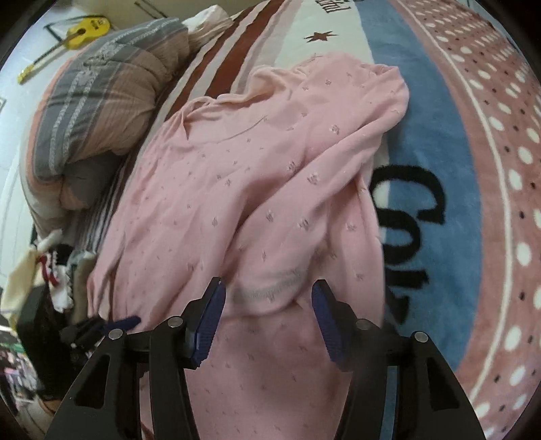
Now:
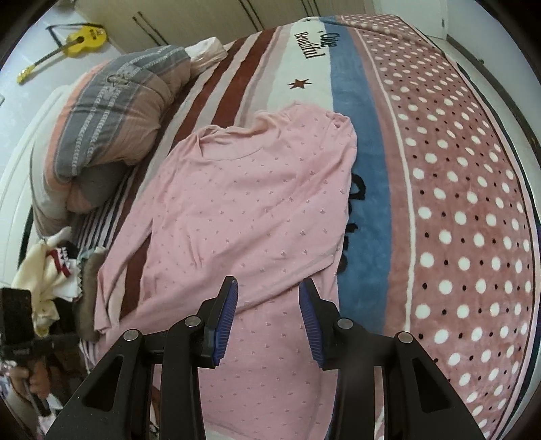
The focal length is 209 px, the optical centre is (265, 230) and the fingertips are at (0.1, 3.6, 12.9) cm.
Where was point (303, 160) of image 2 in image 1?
[326, 130]
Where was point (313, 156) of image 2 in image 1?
[343, 121]
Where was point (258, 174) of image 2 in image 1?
[254, 163]
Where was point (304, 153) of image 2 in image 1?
[329, 120]
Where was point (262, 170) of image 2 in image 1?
[261, 155]
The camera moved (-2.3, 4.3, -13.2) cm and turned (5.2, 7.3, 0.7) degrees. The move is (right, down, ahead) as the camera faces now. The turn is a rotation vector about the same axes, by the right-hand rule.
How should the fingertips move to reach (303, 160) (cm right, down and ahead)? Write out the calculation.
Match in image 1: (326, 130)
Lens distortion: too large to triangulate
Estimated depth ≈ 29.2 cm
Right of the camera ≈ 5.5 cm
Down from the camera ≈ -10.2 cm
From the fingertips = (right, down, depth) − fingertips = (5.5, -10.2, 29.2) − (0.1, 3.6, 12.9) = (5.4, -13.8, 16.3) cm
Would closing now pinch that exact spot? no
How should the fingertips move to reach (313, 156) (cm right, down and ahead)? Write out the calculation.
Match in image 1: (343, 121)
Lens distortion: too large to triangulate
Estimated depth ≈ 28.7 cm
Right of the camera ≈ 7.0 cm
Down from the camera ≈ -10.7 cm
From the fingertips = (right, down, depth) − fingertips = (7.0, -10.7, 28.7) − (0.1, 3.6, 12.9) = (6.9, -14.3, 15.8) cm
Would closing now pinch that exact spot? no
